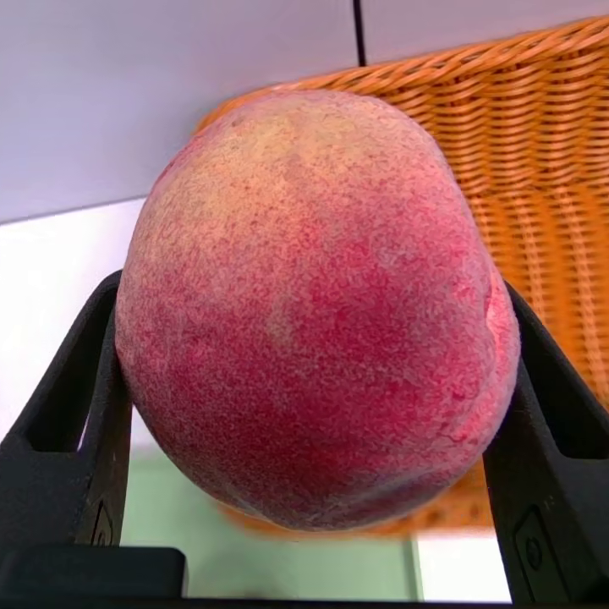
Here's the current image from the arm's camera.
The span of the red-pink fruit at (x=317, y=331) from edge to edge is 6cm.
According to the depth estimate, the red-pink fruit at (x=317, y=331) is 7cm from the camera.
